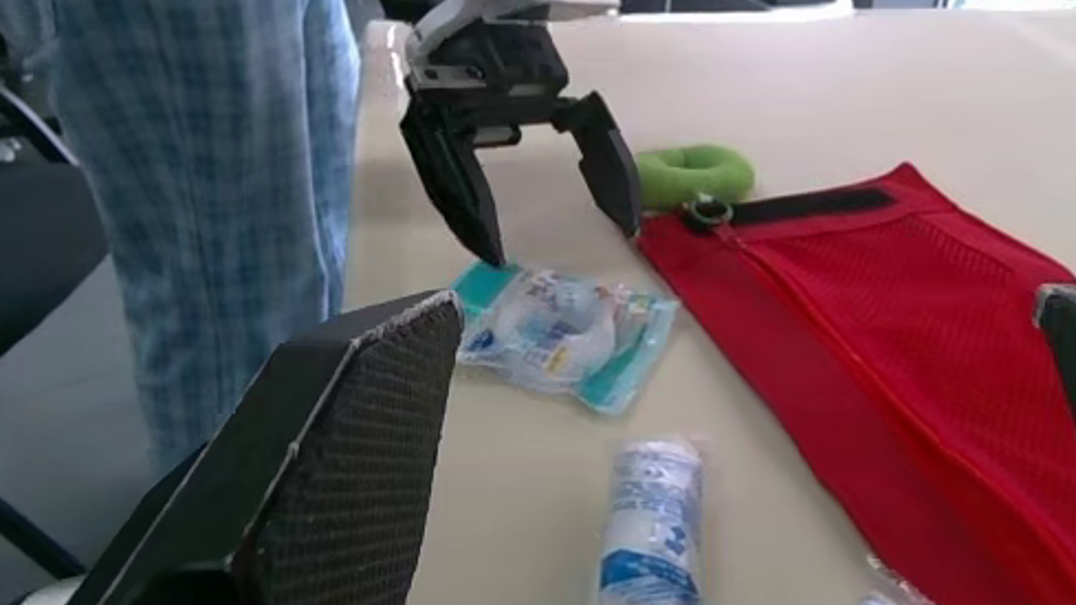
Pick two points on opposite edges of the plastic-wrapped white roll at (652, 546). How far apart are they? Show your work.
Actual size: about 2.8 cm
Opposite edges: (603, 544), (697, 548)
Apparent size = sqrt((697 - 603)^2 + (548 - 544)^2) = 94 px
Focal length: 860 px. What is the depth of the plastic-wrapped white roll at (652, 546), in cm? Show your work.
Depth = focal length * actual size / apparent size = 860 * 2.8 / 94 = 25.6 cm
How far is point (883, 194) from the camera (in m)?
0.476
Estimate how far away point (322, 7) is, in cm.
85.7
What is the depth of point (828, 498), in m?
0.300
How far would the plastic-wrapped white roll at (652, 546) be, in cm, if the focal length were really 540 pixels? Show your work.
Depth = focal length * actual size / apparent size = 540 * 2.8 / 94 = 16.1 cm
